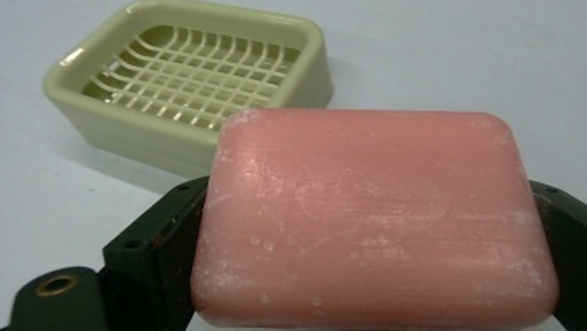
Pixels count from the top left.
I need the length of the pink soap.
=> 7.0 cm
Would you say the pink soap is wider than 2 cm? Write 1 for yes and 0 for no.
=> 1
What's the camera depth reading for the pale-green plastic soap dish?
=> 19.1 cm
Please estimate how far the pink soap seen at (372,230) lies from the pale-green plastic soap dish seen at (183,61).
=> 16.9 cm
